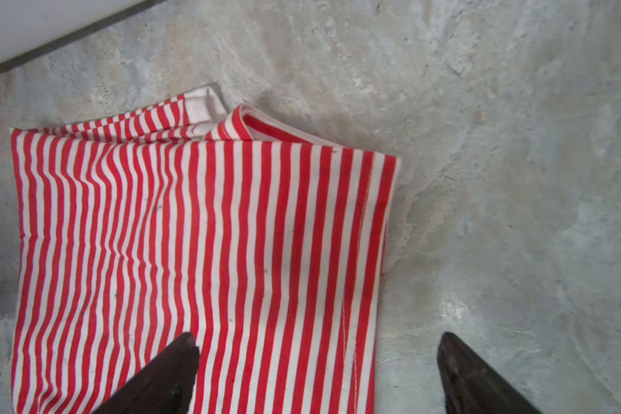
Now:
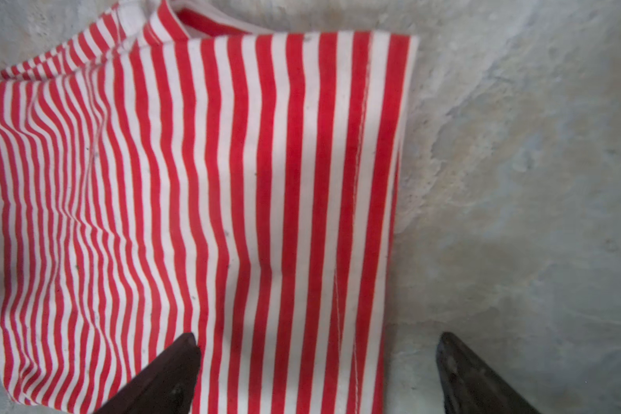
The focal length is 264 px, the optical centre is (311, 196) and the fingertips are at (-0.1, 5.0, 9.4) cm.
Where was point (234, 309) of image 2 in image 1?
[266, 329]
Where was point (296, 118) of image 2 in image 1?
[322, 196]
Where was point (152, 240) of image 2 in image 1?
[203, 274]
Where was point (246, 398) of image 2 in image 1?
[272, 398]
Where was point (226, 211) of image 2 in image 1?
[268, 255]
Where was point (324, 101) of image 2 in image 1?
[341, 188]
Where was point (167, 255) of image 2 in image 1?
[213, 286]
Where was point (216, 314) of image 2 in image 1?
[250, 333]
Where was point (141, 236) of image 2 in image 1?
[192, 271]
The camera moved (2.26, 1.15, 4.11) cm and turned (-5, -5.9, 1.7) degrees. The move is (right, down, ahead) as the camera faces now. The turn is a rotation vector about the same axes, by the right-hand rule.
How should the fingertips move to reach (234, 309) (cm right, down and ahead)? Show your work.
In image 1: (266, 329)
Lens distortion: small
With the camera's turn undone = (266, 329) rotated by (5, 5.9, -1.7) degrees = (298, 301)
Parallax in x = 298 − 234 = 64 px
Pixels from centre = 298 − 311 = -13 px
Depth = (focal length × move right − pixels from centre × move ahead) ÷ parallax = (264 × 2.26 − (-13) × 4.11) ÷ 64 = (596.64 − (-53.43)) ÷ 64 = 650.07 ÷ 64 = 10.2 cm
Right of the camera ≈ -3.0 cm
Down from the camera ≈ 4.1 cm
Offset = (right, down, depth) − fingertips = (-3.0, 4.1, 10.2) − (-0.1, 5.0, 9.4) = (-2.9, -0.9, 0.8) cm
Would closing now pinch that exact spot? maybe
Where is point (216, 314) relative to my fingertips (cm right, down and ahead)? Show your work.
In image 1: (250, 333)
Lens distortion: small
With the camera's turn undone = (250, 333) rotated by (5, 5.9, -1.7) degrees = (283, 304)
Parallax in x = 283 − 216 = 67 px
Pixels from centre = 283 − 311 = -28 px
Depth = (focal length × move right − pixels from centre × move ahead) ÷ parallax = (264 × 2.26 − (-28) × 4.11) ÷ 67 = (596.64 − (-115.08)) ÷ 67 = 711.72 ÷ 67 = 10.6 cm
Right of the camera ≈ -3.8 cm
Down from the camera ≈ 4.4 cm
Offset = (right, down, depth) − fingertips = (-3.8, 4.4, 10.6) − (-0.1, 5.0, 9.4) = (-3.7, -0.6, 1.2) cm
Would closing now pinch that exact spot? maybe
